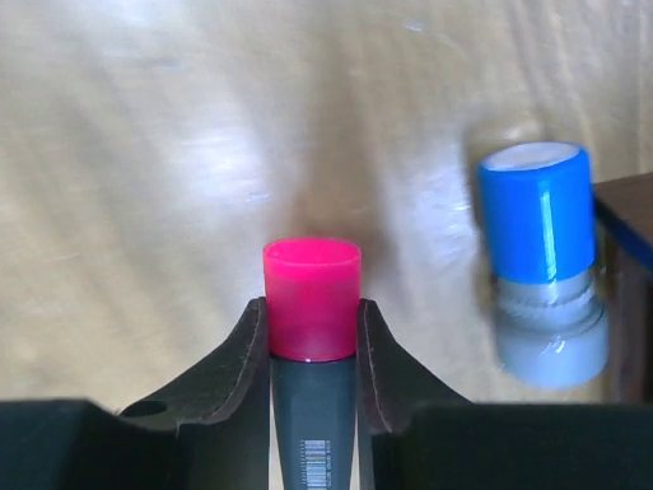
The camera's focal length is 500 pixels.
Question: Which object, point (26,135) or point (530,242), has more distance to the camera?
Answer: Point (26,135)

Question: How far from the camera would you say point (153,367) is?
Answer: 7.3 in

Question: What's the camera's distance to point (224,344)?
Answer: 4.3 in

